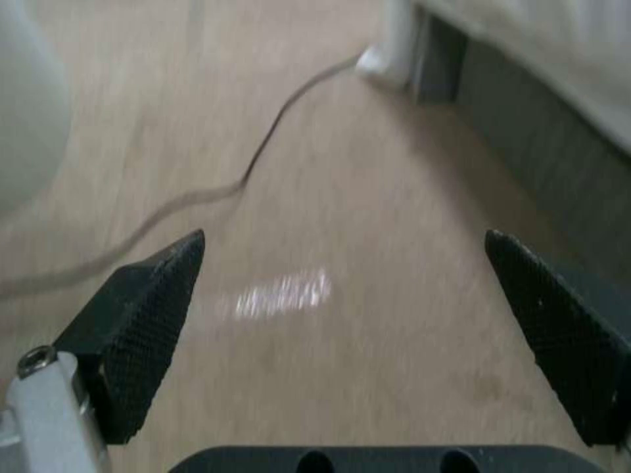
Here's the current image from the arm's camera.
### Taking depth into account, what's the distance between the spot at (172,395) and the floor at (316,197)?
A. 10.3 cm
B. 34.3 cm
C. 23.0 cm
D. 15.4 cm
B

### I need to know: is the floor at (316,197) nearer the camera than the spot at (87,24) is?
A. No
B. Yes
B

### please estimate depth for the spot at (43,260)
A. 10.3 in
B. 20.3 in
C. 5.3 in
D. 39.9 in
B

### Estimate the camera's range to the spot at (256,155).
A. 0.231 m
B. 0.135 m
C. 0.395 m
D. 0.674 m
D

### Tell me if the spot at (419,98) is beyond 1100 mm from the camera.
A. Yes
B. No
B

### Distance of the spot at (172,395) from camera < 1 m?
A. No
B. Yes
B

